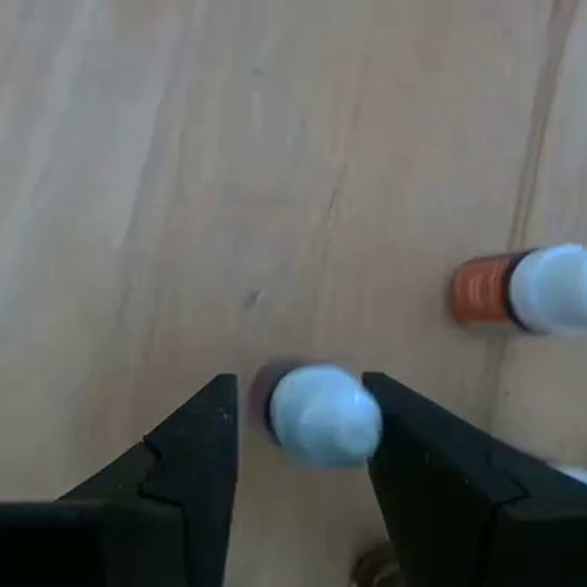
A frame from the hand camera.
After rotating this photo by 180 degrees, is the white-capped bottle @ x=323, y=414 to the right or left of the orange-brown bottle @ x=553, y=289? right
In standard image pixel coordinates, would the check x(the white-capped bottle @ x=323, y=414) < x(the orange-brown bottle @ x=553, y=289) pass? yes
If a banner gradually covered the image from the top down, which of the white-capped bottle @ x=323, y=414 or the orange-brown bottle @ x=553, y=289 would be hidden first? the orange-brown bottle
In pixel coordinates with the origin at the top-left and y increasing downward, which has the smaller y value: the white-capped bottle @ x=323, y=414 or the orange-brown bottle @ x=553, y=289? the orange-brown bottle
